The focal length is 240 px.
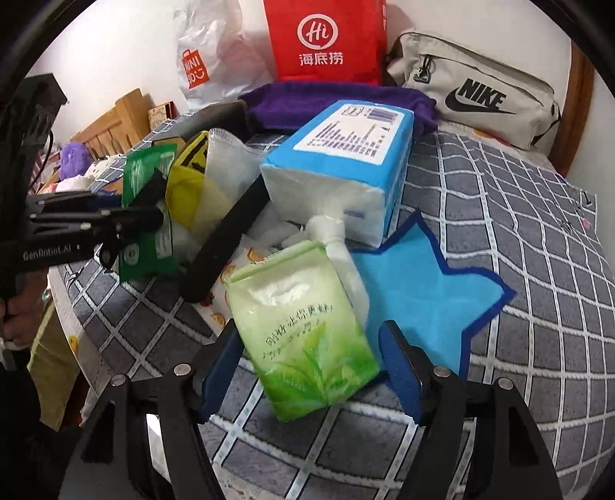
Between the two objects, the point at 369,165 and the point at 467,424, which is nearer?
the point at 467,424

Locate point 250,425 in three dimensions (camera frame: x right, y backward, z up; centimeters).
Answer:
(-3.3, -10.1, -8.7)

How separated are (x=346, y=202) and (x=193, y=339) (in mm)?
135

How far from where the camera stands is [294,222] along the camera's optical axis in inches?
7.39

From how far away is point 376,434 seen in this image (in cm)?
9.2

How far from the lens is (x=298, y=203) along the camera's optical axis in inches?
6.60

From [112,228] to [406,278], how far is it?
0.20 m

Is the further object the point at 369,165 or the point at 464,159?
the point at 464,159

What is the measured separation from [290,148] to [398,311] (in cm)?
13.3

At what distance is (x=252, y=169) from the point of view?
0.18 metres

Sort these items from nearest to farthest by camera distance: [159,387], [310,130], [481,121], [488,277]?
[159,387] < [488,277] < [310,130] < [481,121]

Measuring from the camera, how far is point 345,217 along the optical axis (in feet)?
0.52

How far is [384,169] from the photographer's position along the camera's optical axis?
134mm

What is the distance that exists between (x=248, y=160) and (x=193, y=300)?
115 millimetres

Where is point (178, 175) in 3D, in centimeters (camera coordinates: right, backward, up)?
(-9.2, -13.6, 5.9)

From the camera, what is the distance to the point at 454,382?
0.06 m

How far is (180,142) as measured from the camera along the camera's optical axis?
0.689 ft
